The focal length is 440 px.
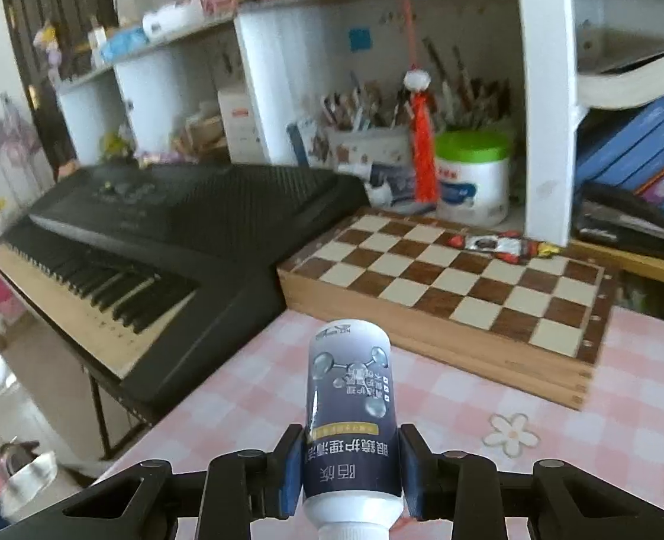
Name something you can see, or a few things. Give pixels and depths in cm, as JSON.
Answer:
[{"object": "small bottle", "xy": [351, 411], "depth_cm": 12.5}]

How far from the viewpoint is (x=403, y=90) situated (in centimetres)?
59.7

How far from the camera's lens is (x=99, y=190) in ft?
2.569

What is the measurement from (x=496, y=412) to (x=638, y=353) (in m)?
0.142

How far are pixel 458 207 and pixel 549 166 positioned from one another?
149 millimetres

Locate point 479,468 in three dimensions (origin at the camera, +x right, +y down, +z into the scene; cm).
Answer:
(3.1, 4.1, 8.2)

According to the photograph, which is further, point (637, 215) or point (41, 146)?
point (41, 146)

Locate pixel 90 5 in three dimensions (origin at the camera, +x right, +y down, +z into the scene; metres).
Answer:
(-0.790, -0.898, 1.105)

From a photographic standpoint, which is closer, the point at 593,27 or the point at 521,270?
the point at 521,270

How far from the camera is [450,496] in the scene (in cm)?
8.5

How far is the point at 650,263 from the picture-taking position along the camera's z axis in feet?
1.089

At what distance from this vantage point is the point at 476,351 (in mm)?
300

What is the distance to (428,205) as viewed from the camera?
1.542ft

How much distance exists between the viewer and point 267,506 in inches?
3.49

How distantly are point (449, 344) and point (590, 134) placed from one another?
10.90 inches

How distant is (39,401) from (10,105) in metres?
1.432

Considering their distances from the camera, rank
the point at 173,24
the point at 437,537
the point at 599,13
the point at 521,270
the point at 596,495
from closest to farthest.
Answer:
the point at 596,495
the point at 437,537
the point at 521,270
the point at 599,13
the point at 173,24

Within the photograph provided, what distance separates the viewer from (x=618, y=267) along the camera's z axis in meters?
0.324
